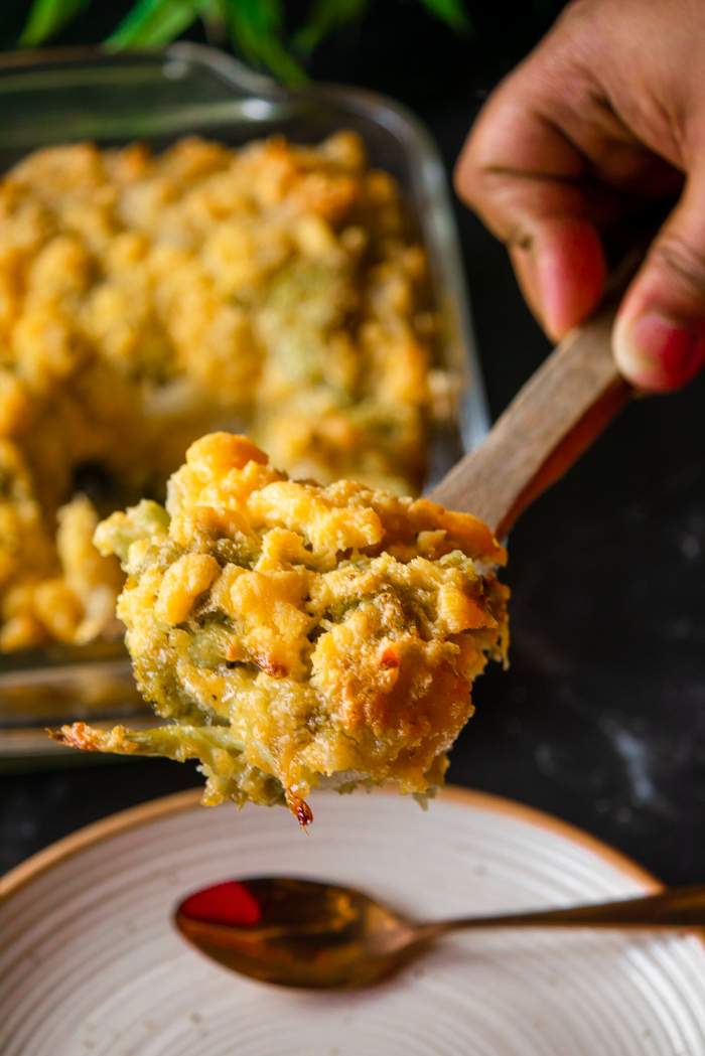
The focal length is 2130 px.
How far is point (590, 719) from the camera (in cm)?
58.4
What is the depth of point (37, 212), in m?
0.605
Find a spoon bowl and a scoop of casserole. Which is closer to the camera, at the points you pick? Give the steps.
Spoon bowl: at (297, 931), depth: about 47.5 cm
Scoop of casserole: at (300, 629), depth: about 38.7 cm
Comparison: 38.7 < 47.5
Closer to the camera: scoop of casserole
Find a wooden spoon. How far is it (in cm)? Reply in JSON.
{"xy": [543, 425], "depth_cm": 46.3}
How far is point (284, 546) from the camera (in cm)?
39.5
